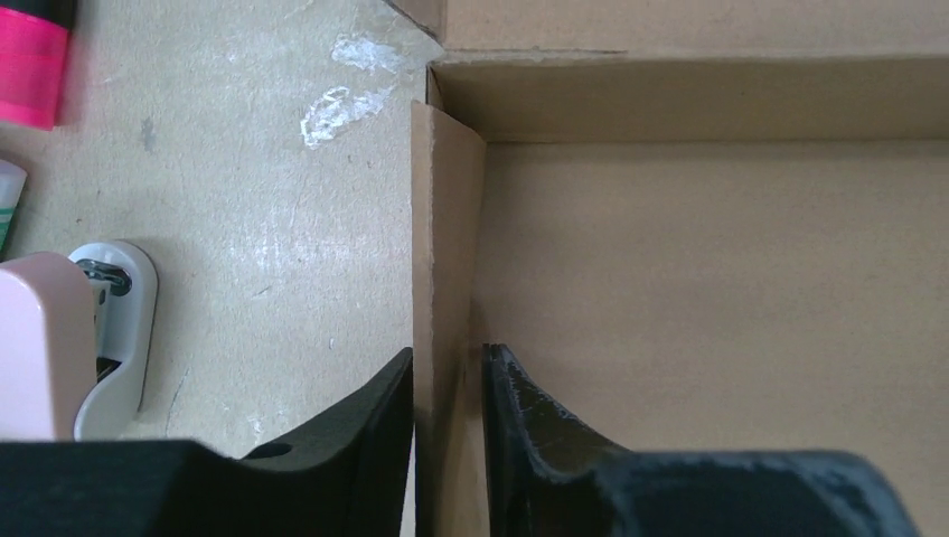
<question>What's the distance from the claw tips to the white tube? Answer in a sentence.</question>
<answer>The white tube is 15.4 cm away.</answer>
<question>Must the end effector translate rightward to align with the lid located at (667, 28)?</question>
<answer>yep</answer>
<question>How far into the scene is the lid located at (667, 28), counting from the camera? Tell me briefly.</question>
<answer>Roughly 9.6 cm.</answer>
